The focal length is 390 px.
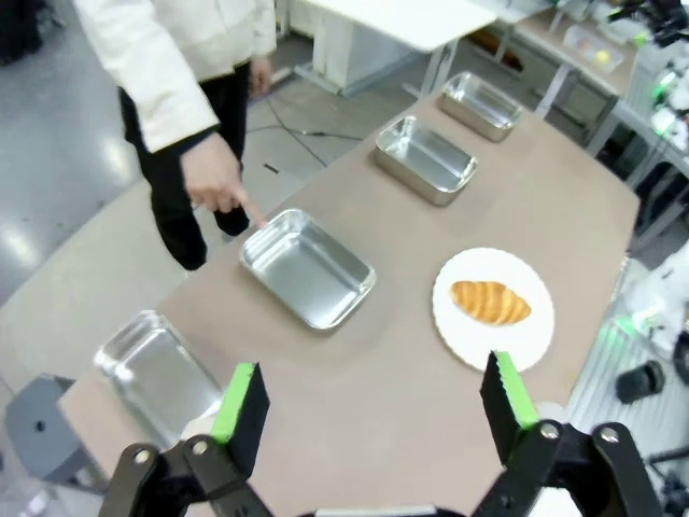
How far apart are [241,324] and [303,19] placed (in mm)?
2355

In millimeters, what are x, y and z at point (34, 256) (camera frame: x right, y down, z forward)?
(-1517, -36, 1490)

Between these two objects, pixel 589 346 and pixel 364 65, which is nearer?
pixel 589 346

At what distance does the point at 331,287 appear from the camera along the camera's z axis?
1.982ft

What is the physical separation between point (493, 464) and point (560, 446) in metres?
0.52

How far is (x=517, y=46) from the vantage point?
9.044 ft

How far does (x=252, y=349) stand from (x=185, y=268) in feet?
3.58

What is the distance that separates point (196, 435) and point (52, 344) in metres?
1.75

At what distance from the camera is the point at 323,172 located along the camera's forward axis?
0.72 meters

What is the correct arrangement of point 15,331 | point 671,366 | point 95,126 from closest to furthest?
1. point 671,366
2. point 15,331
3. point 95,126

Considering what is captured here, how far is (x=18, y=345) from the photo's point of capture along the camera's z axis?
1.29 meters

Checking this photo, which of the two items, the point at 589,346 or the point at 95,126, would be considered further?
the point at 95,126

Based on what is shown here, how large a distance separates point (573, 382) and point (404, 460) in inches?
12.98

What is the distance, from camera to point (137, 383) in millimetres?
497

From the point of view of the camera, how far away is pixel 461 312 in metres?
0.60

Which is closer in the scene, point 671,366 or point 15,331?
point 671,366

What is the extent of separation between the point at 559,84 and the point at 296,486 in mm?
1834

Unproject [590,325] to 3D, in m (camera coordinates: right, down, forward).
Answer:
(0.465, 0.116, 0.630)

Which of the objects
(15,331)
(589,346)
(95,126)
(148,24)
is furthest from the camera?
(95,126)

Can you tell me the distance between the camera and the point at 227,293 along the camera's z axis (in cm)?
58.5

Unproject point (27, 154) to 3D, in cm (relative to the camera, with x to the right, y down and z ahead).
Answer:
(-195.0, -67.5, 176.6)

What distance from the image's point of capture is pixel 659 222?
1523 mm

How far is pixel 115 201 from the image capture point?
1678 millimetres
